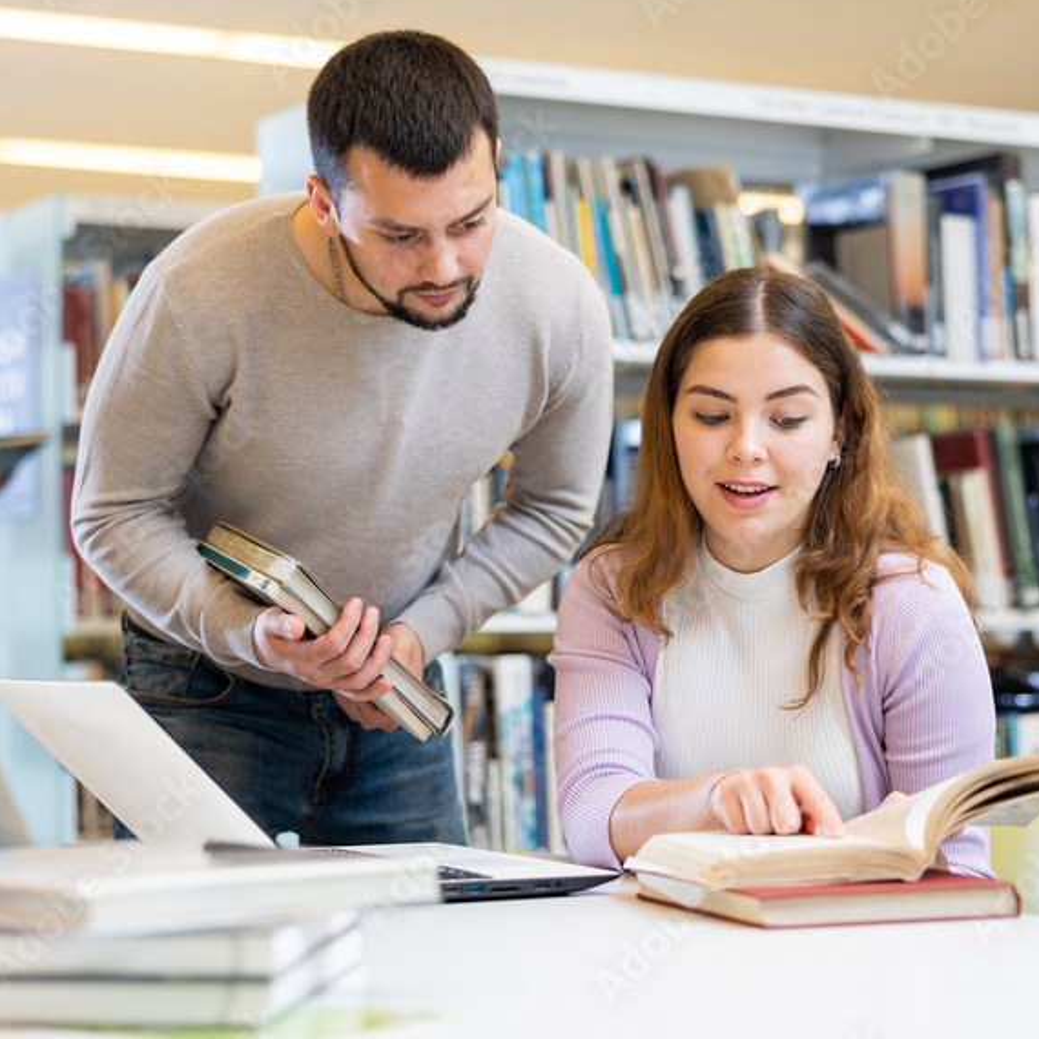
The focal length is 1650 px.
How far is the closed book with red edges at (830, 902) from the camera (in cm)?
116.2
